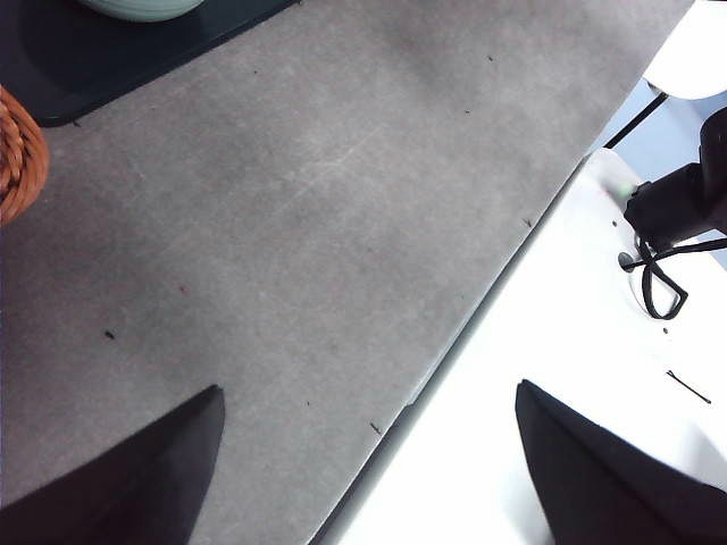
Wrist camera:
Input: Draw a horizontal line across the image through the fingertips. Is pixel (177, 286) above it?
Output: Yes.
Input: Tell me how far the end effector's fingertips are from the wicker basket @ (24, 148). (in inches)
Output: 7.6 inches.
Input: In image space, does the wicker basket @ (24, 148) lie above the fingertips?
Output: Yes.
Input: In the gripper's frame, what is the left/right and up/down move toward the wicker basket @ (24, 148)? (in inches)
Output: Left by 5.8 inches / up by 1.7 inches.
